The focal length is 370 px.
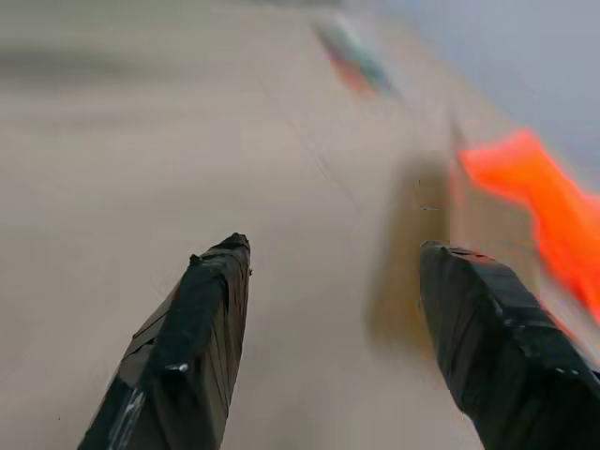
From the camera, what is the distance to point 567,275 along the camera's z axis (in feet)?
1.02

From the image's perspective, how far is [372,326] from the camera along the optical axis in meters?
0.23

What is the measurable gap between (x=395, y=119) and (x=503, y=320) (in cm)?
43.2

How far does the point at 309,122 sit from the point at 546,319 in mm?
356

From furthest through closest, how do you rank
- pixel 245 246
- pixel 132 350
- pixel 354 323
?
pixel 354 323
pixel 245 246
pixel 132 350

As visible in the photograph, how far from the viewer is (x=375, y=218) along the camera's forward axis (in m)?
0.31

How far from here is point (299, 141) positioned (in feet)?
1.19

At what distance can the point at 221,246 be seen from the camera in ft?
0.32

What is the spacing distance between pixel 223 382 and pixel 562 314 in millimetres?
313

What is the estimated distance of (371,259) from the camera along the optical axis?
276 mm

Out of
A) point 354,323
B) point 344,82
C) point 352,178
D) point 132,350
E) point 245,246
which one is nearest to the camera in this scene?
point 132,350

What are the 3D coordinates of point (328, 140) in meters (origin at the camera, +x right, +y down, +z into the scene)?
(0.034, -0.086, 0.378)

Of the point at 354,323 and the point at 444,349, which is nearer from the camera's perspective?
the point at 444,349

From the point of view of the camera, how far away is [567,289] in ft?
1.00

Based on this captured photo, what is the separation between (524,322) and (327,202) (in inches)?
9.93

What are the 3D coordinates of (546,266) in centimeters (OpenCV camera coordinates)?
(21.4, 3.6, 31.3)

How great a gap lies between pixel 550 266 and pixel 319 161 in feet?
0.72

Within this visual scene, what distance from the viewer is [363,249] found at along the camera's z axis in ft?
0.92

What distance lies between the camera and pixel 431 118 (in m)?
0.49

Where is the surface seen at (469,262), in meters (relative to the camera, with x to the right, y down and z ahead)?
(0.036, 0.008, 0.076)

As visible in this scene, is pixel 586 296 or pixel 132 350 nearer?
pixel 132 350

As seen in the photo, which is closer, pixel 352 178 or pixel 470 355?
pixel 470 355

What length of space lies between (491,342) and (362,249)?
218 millimetres
